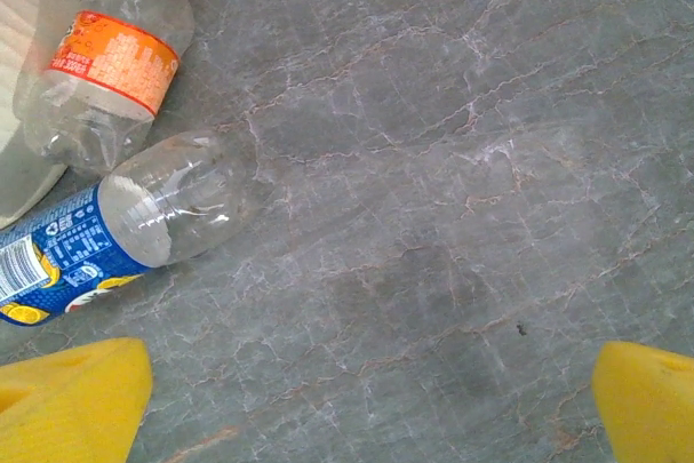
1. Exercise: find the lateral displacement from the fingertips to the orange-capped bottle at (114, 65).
Best guess: 14.2 cm to the left.
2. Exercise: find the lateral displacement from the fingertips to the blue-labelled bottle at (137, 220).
Best guess: 12.0 cm to the left.
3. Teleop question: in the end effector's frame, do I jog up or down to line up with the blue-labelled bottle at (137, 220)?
Move the gripper down.
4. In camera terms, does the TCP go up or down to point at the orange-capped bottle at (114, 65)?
I'd say up.
